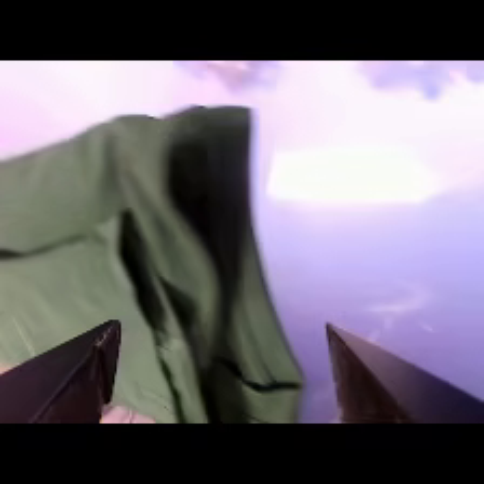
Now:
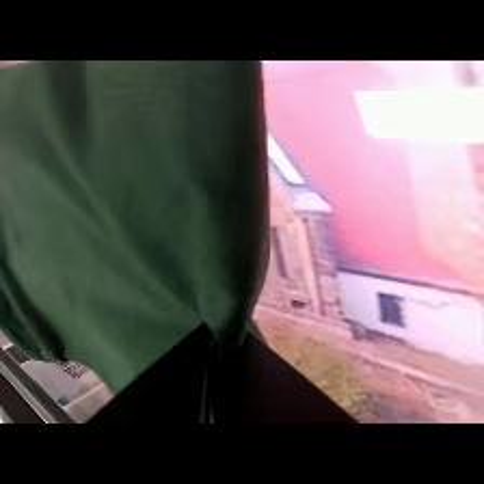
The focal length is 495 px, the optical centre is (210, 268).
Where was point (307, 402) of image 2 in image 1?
on the gripper
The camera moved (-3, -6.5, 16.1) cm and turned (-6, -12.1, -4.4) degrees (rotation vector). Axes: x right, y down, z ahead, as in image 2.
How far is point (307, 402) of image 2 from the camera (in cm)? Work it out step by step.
Match in image 1: it moves with the camera, so can't triangulate
Depth by eye ≈ 12.9 cm
